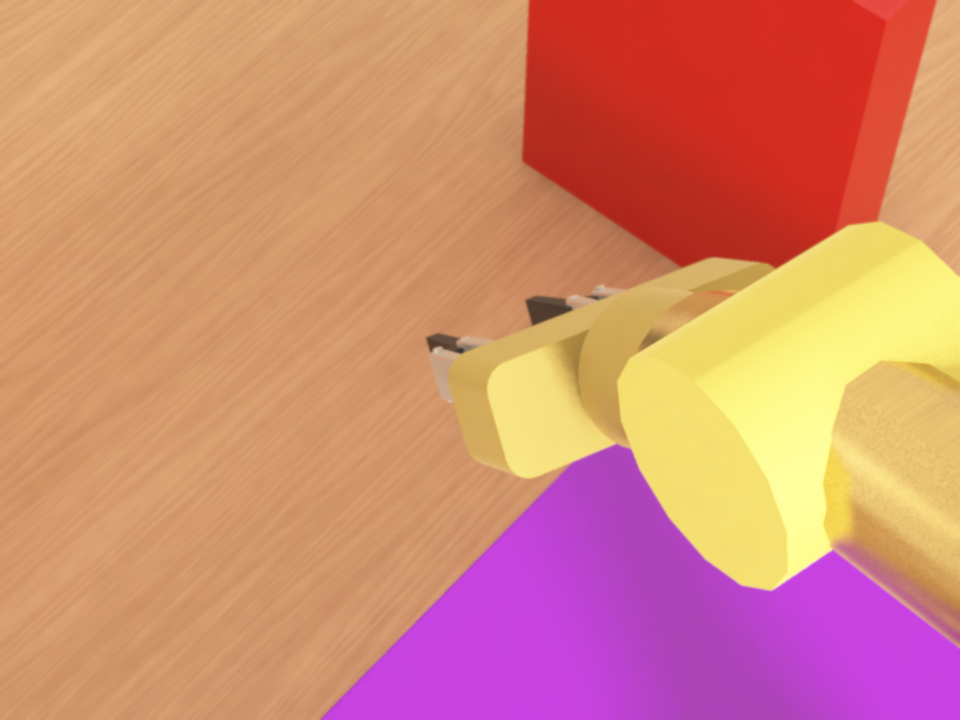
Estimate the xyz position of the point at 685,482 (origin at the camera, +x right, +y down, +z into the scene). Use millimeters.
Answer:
(76, 45, 775)

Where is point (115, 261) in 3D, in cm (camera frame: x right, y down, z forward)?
(-40.6, -11.0, 234.0)

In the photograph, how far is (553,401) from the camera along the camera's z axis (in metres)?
0.87

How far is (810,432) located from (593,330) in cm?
16.5

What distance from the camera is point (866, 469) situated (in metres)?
0.71

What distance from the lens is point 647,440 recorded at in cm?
78.5

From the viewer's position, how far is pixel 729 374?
0.73 m

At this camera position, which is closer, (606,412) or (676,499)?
(676,499)

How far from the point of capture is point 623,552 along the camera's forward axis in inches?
55.15

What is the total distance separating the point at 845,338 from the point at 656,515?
0.69m

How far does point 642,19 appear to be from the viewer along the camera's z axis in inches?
82.33

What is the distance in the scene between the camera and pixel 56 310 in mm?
2301

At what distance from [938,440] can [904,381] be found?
0.101ft

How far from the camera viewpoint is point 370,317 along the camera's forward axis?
7.547 ft

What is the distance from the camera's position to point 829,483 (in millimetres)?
724

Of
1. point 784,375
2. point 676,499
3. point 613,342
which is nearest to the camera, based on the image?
point 784,375

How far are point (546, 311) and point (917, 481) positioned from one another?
35.1cm

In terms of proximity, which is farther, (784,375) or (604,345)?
(604,345)

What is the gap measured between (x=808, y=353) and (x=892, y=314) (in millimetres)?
36

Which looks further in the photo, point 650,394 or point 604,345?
point 604,345

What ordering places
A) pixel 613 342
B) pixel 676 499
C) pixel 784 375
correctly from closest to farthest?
pixel 784 375 → pixel 676 499 → pixel 613 342

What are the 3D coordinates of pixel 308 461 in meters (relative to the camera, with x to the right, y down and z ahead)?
(-0.179, 0.106, 2.196)

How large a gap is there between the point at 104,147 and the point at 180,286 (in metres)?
0.22
